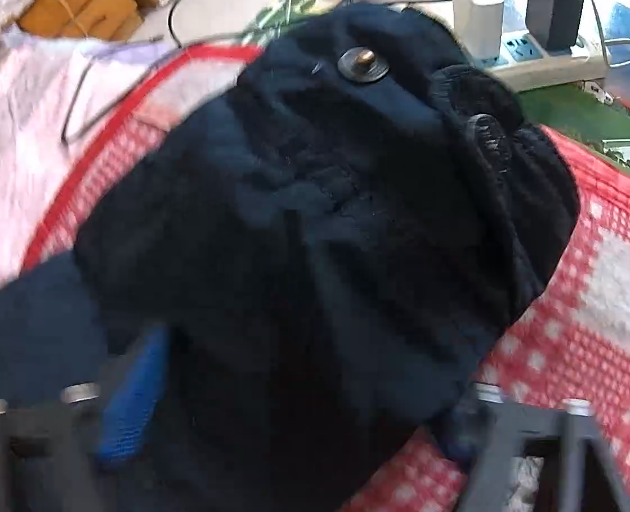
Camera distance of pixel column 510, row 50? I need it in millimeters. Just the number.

234

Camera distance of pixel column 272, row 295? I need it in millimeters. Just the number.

97

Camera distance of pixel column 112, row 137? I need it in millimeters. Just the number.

230

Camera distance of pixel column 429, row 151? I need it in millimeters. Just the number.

88

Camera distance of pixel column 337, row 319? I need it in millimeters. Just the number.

85

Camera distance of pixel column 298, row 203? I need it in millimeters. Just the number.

96

